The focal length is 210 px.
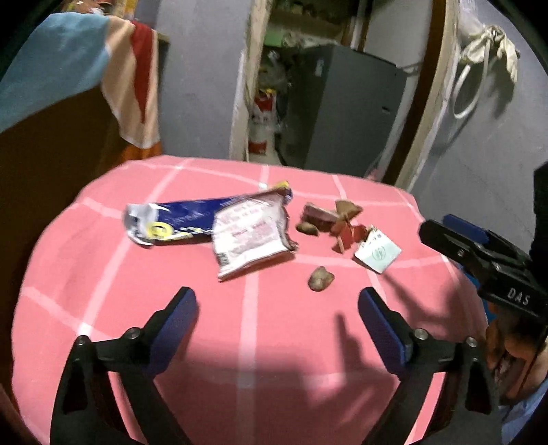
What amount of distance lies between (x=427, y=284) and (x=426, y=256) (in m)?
0.040

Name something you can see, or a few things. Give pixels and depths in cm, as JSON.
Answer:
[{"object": "pink checked tablecloth", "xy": [274, 342], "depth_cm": 11.5}, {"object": "blue wrapper", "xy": [178, 218], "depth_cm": 16.0}]

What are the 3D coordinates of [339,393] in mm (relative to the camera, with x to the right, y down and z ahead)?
(38, 95, 92)

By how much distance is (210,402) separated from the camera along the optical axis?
0.255 feet

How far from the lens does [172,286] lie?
0.415ft

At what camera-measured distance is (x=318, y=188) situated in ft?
0.885

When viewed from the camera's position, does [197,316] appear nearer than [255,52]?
Yes

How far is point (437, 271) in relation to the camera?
0.171 metres

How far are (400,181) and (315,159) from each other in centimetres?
45.5

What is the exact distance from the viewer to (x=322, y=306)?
141 mm

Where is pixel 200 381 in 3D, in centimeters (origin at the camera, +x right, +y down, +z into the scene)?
(-4.0, 8.1, 8.6)

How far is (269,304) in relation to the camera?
5.40 inches

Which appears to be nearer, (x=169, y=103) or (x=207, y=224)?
(x=207, y=224)

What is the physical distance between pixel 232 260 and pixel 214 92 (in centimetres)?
53.0

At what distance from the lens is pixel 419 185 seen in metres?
0.781

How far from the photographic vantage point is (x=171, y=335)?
0.076 metres

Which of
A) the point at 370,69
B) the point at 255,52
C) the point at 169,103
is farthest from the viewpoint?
the point at 370,69

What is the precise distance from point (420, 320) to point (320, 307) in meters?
0.094
